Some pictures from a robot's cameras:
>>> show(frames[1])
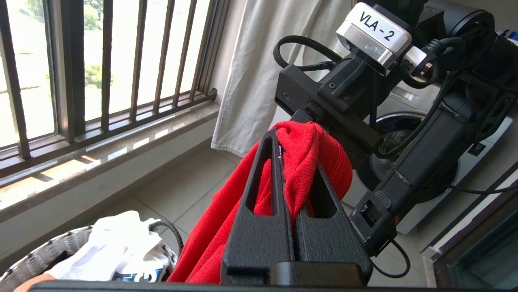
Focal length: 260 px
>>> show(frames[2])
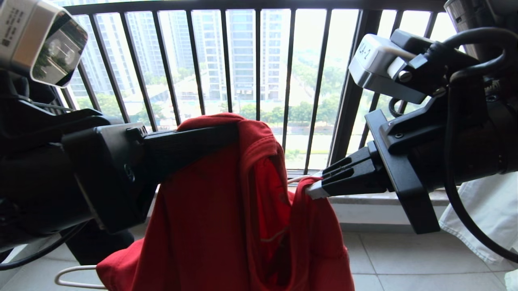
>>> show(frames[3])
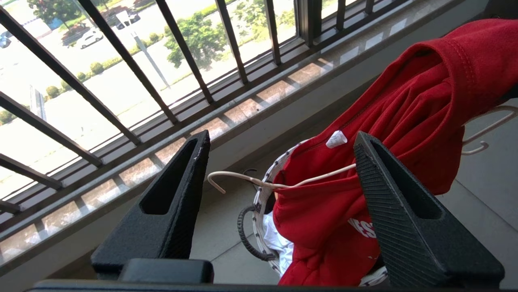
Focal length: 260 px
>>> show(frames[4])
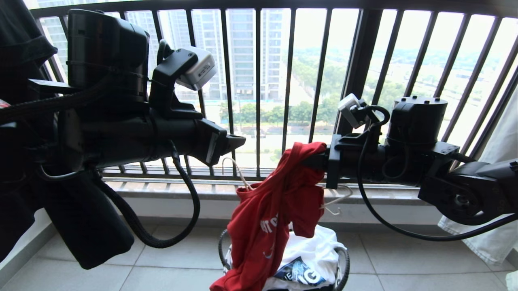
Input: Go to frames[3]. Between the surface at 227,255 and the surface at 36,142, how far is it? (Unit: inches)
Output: 26.3 inches
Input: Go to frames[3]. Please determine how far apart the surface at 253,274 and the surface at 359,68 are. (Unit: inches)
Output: 33.2 inches
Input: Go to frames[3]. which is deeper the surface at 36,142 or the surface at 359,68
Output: The surface at 359,68
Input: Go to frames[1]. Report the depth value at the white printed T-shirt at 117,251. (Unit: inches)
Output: 24.6 inches
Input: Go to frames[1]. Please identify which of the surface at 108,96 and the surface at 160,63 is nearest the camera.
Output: The surface at 108,96
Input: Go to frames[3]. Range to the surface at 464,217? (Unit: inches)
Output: 31.4 inches
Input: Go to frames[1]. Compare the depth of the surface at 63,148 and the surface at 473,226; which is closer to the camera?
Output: The surface at 63,148
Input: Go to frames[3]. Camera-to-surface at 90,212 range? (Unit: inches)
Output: 31.0 inches
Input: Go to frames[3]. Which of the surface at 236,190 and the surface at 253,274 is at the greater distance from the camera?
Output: The surface at 236,190
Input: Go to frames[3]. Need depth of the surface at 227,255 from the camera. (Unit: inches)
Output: 37.0 inches
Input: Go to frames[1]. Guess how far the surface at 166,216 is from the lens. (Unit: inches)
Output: 46.6 inches
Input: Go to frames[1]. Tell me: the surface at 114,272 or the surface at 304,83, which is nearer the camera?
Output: The surface at 304,83
